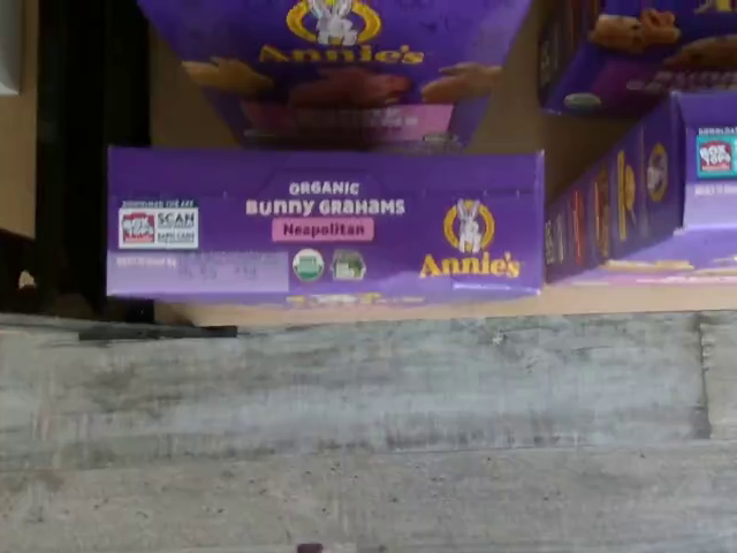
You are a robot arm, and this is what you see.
[request] How far into the scene is the point at (585,97), counting from the camera?
[reply] 390 millimetres
[request] Estimate how far from the lens the point at (670,375) is.
[reply] 475 millimetres
[request] What depth would a depth sensor at the camera report for the point at (112,387)?
[reply] 490 millimetres
[request] From the point at (486,30), how far is the point at (428,400)?
[reply] 281 millimetres
[request] Is the point at (486,30) further away from the camera than the point at (456,224)?
[reply] yes
[request] how far is it the point at (670,375) to the point at (585,97)
[reply] 204 millimetres
[request] The point at (356,255) or the point at (428,400): which one is nearer the camera?
[reply] the point at (356,255)
[request] Not the pixel distance, the real one: how far is the point at (356,255) from the point at (112,387)?
[reply] 338 millimetres
